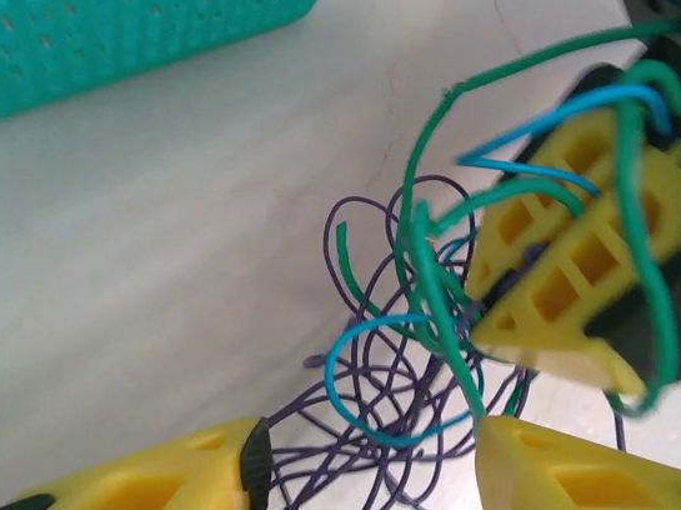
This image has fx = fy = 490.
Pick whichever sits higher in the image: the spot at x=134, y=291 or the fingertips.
The spot at x=134, y=291
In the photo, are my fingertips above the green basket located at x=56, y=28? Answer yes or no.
No
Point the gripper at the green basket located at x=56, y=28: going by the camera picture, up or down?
Up
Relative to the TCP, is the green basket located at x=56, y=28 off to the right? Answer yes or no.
No
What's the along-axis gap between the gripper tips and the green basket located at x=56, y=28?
11.3cm
